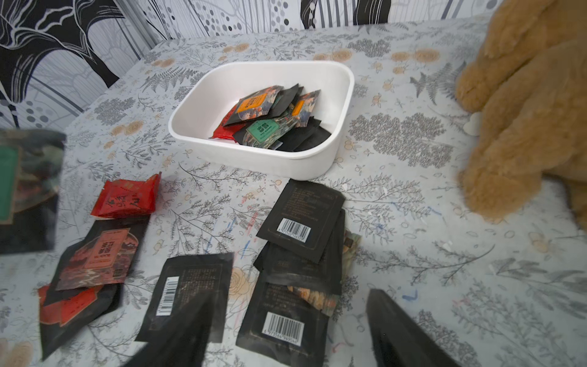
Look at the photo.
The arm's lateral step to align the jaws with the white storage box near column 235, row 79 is 0.10 m left.
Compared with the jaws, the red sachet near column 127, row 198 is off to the left.
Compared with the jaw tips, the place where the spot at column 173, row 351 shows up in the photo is lower.
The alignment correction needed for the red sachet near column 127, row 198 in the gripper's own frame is 0.23 m left and 0.06 m down.
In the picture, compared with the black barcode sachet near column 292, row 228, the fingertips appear lower.
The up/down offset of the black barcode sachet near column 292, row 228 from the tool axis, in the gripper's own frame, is 0.05 m down.
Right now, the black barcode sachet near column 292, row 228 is 0.13 m from the gripper tips.
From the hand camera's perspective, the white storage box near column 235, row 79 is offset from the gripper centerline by 0.08 m up.
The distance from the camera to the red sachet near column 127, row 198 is 0.28 m.
